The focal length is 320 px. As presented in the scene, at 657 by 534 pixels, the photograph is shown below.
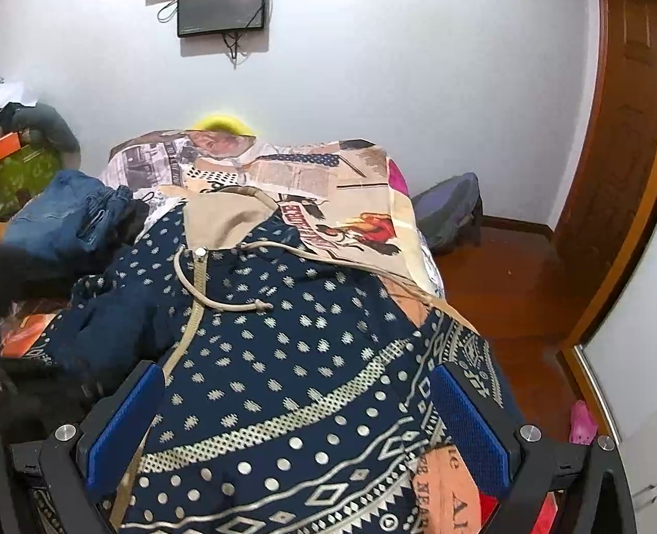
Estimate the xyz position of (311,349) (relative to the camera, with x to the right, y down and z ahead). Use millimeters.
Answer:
(-15, 73, 273)

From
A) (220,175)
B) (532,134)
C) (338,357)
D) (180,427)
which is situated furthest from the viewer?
(532,134)

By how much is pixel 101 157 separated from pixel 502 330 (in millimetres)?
2121

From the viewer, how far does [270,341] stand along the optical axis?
10.88 inches

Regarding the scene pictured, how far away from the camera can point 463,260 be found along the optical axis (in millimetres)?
1485

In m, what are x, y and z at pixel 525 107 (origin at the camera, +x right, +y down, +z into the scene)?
(1.119, -0.882, 1.342)

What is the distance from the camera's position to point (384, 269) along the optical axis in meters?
0.443

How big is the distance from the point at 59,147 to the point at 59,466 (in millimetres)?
1894

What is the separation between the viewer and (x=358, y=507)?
0.503ft

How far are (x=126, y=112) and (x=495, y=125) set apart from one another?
192.0 cm

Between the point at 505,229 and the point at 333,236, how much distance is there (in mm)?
1744

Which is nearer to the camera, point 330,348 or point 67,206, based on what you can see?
point 330,348

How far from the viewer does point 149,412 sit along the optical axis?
0.278 feet

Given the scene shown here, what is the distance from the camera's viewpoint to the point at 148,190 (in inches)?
22.28

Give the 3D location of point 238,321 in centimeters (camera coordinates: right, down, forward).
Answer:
(-8.9, 5.4, 30.1)

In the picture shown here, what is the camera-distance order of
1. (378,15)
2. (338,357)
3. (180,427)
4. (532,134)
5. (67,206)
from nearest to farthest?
(180,427)
(338,357)
(67,206)
(378,15)
(532,134)

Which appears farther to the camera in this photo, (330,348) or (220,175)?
(220,175)

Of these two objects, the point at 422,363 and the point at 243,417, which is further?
the point at 422,363

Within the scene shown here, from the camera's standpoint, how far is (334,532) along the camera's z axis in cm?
14.1

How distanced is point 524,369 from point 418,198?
2.995ft

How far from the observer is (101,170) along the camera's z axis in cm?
136.7

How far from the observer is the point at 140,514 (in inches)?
5.15

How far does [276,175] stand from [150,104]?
3.556 feet
